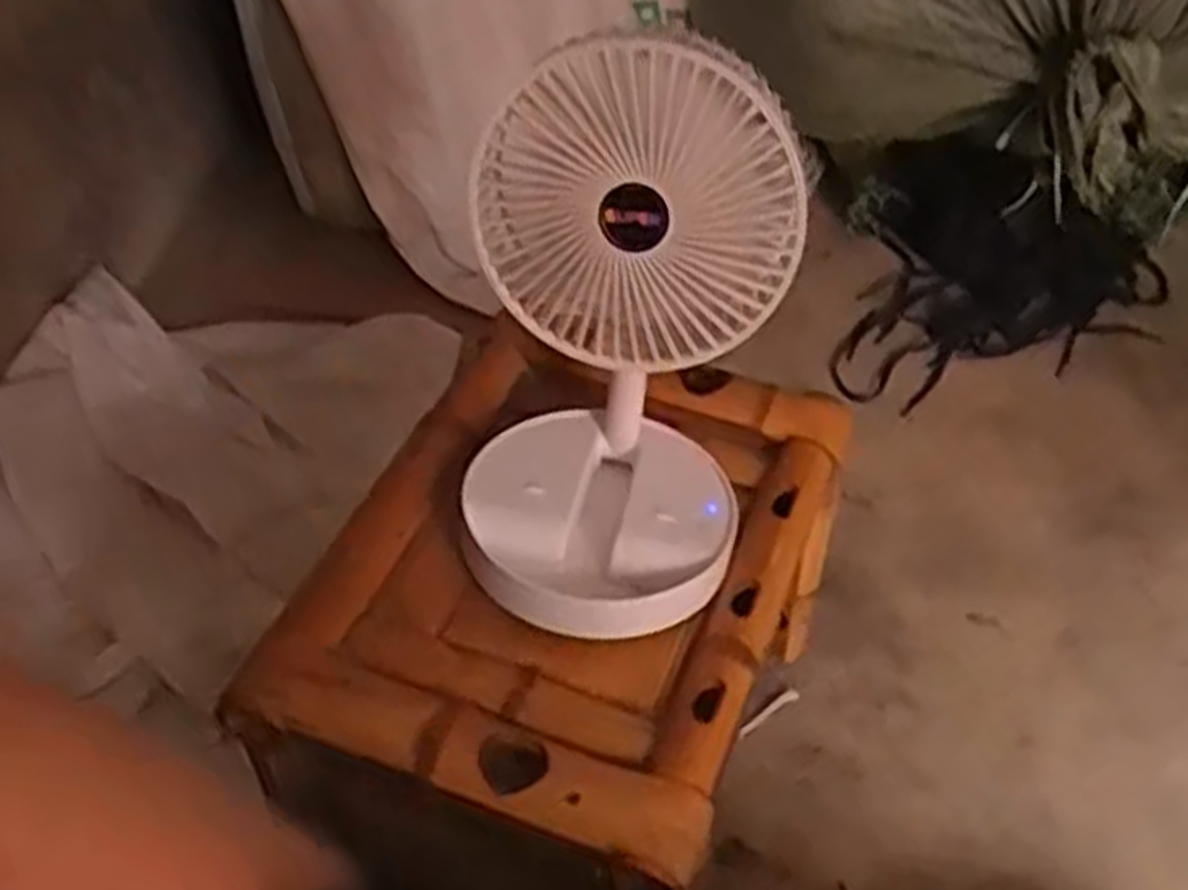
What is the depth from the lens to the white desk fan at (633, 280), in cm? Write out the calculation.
Opposite edges: (645, 32), (625, 639)
True size across the view: about 31.8 cm
Size in the image = sqrt((645 - 625)^2 + (639 - 32)^2) = 607 px
Focal length: about 1200 px
Distance = focal length * true size / size in the image = 1200 * 31.8 / 607 = 62.9 cm
